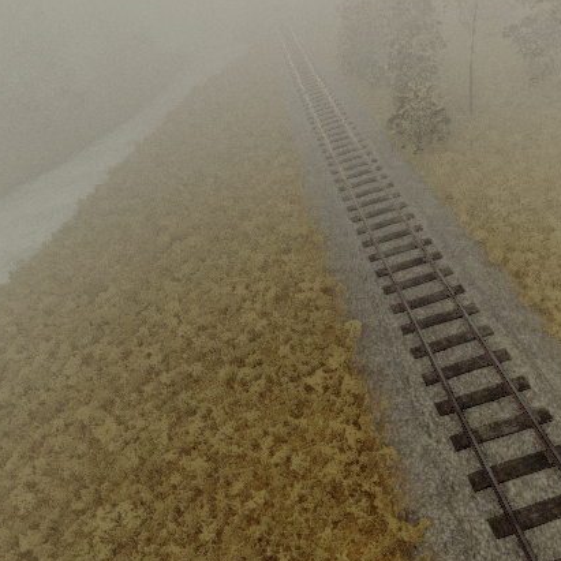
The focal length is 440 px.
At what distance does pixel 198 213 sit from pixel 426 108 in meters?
13.1

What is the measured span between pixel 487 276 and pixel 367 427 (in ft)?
22.1

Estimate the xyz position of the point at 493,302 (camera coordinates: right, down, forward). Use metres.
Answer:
(6.88, 0.70, 13.34)

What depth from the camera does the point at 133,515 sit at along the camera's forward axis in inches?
494

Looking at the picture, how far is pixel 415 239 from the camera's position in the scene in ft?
54.2

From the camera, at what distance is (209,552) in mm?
10913

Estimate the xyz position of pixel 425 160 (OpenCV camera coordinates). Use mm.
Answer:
(7453, -6178, 21511)

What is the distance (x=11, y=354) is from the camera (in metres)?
19.4

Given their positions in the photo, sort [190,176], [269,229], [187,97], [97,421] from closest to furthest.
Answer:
[97,421], [269,229], [190,176], [187,97]

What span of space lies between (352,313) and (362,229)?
4610 mm

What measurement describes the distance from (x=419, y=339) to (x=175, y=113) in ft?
114

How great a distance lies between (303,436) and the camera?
41.7ft

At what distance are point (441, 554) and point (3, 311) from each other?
2186 centimetres

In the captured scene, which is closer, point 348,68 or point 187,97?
point 348,68

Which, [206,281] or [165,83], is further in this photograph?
[165,83]

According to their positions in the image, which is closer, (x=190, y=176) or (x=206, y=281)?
(x=206, y=281)

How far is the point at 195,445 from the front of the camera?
44.6 feet

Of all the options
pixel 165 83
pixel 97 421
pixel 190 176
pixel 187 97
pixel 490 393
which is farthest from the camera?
pixel 165 83

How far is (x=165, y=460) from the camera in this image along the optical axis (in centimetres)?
1311

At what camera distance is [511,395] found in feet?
35.3

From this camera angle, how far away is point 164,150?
33.7 metres
